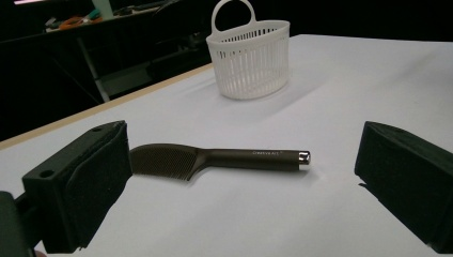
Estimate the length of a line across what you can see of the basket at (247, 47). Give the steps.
True size: about 12.1 cm
Edges: (209, 49), (287, 49)
Apparent size = 287 - 209 = 78 px
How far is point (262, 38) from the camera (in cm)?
31.4
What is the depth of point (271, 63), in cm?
34.7
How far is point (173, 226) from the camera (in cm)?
19.2
